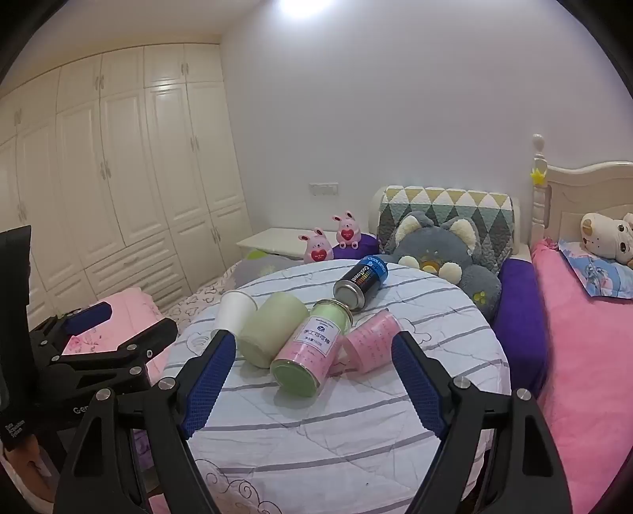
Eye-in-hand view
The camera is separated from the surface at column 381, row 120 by 43.8 in.
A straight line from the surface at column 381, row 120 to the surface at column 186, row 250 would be 69.0 in long.
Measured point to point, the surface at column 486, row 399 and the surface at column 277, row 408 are 10.3 in apart.
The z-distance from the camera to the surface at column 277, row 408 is 10.5 in.
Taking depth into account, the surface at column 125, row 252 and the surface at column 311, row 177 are 59.7 in apart.
